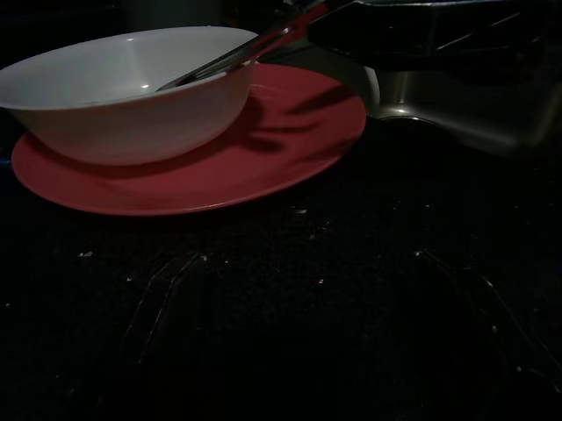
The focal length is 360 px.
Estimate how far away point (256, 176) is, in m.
0.20
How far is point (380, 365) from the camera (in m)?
0.11
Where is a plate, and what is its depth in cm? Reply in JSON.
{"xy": [291, 150], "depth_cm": 21.5}
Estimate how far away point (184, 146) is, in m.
0.19
